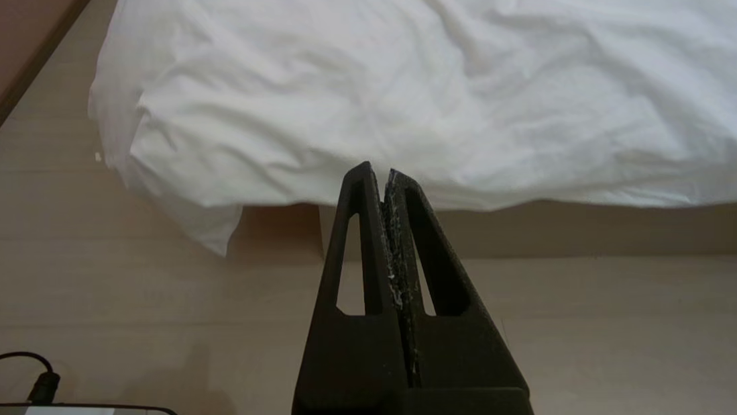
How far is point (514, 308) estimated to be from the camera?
843 millimetres

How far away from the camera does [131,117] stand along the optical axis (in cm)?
44.6

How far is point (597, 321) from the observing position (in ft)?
2.74

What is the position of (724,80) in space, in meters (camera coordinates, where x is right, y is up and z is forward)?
(0.356, 0.127, 0.444)

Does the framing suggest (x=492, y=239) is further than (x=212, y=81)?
Yes

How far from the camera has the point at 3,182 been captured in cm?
99.2

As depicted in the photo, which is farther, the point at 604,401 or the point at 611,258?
the point at 611,258

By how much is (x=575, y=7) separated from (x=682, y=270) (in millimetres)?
732

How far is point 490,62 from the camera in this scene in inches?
17.18

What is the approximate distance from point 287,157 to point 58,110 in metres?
1.09

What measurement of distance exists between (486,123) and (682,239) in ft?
2.26

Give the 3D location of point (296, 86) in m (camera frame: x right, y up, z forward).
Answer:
(-0.068, 0.114, 0.408)

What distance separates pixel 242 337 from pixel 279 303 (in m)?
0.09

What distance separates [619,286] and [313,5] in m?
0.81

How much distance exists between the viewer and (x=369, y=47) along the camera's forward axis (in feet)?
1.35

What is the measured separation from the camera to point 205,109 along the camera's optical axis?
0.40m

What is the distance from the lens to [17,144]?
1.07 metres

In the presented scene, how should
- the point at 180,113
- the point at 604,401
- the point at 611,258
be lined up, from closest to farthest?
the point at 180,113
the point at 604,401
the point at 611,258

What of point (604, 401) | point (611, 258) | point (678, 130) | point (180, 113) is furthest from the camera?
point (611, 258)

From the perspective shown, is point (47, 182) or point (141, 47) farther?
point (47, 182)

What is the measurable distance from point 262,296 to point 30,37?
3.584 feet

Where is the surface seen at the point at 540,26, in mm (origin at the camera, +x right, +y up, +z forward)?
(167, 176, 427)

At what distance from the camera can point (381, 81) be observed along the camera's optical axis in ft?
1.36
